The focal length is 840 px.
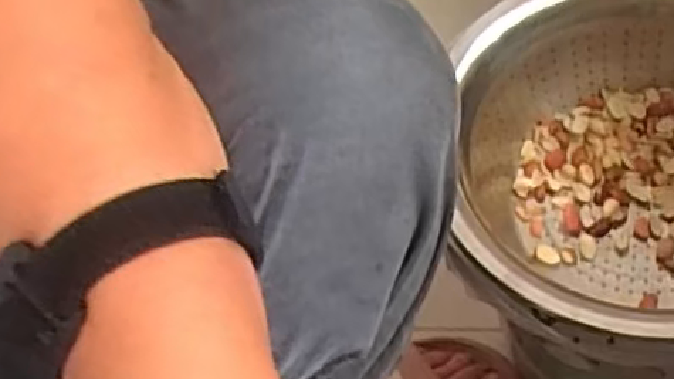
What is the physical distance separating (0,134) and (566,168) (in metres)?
0.37

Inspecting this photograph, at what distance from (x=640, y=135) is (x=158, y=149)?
37.0 cm

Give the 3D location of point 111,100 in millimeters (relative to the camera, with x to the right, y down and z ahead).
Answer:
(-68, -29, 279)

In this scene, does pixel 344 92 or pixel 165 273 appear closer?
pixel 165 273

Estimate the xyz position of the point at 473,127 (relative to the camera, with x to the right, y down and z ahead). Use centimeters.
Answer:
(9.1, -4.1, 54.9)

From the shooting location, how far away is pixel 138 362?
0.795 feet

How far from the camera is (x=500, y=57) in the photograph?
53.6 centimetres

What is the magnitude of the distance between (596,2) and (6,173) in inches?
15.60

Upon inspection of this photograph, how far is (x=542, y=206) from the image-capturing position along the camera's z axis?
54.0cm

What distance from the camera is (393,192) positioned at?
13.08 inches

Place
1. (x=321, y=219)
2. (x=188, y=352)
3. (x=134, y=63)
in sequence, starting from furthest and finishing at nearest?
(x=321, y=219), (x=134, y=63), (x=188, y=352)

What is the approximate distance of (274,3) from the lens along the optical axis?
1.041 feet

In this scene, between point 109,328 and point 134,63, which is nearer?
point 109,328

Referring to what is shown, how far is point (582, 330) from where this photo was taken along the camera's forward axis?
404mm

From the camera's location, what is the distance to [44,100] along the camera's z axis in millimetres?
271

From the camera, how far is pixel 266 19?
0.32 m

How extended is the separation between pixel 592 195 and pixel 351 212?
0.26m

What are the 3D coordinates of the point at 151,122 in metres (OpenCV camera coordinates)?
(-0.057, -0.022, 0.282)

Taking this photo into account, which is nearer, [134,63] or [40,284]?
[40,284]

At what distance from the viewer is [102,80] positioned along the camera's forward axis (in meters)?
0.28

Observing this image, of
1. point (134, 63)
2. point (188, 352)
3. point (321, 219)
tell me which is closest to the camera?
point (188, 352)

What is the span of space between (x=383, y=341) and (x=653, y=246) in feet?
0.67

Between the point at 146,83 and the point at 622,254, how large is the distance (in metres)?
0.33
